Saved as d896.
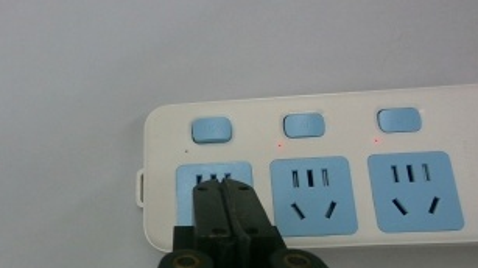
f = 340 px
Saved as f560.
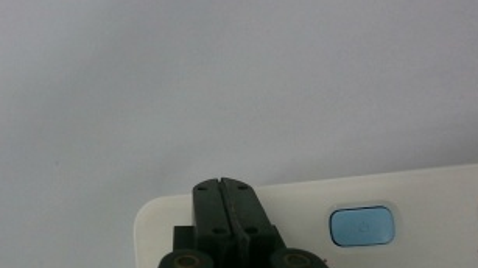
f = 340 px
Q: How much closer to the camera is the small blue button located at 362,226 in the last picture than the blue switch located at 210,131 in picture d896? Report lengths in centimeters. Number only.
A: 5.4
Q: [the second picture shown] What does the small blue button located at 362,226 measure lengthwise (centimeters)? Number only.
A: 1.8
